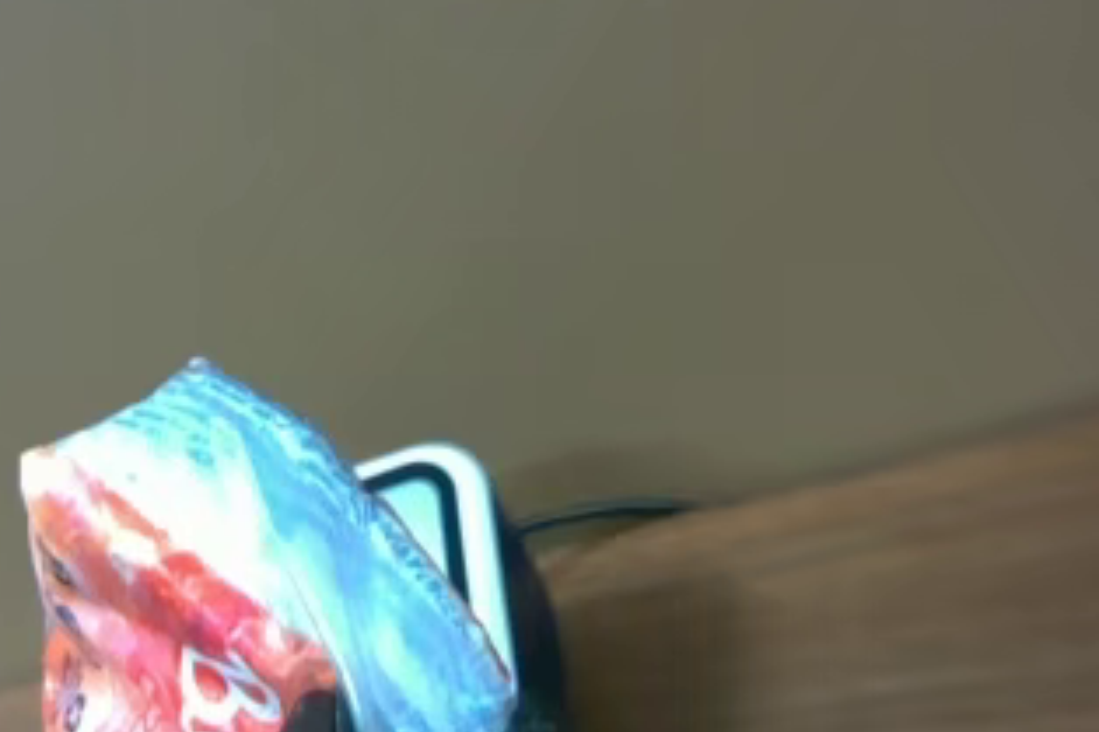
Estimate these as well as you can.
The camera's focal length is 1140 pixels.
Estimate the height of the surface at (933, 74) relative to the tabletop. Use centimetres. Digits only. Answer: 13
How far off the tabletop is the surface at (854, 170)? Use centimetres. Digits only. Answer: 11
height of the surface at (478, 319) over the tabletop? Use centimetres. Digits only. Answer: 10
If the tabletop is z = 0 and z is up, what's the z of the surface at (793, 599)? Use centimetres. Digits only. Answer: 0
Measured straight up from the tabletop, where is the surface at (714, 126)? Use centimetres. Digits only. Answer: 13
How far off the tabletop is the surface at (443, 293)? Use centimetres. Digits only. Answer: 11
